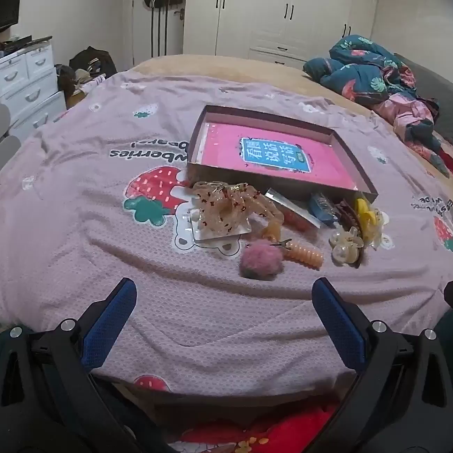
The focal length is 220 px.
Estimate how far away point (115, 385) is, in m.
0.138
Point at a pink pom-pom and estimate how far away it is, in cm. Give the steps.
Pixel: (262, 258)
Opposite edges: (240, 258), (282, 260)
Size in the image = √((282 − 240)² + (260 − 258)²) = 42 px
Physical size ≈ 4.0 cm
Distance from the camera = focal length × physical size / size in the image = 220 × 4.0 / 42 = 21.0 cm
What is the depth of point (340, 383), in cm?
15.7
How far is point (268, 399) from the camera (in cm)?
14.7
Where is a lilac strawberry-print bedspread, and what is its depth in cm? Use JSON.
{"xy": [90, 205], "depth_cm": 24.1}
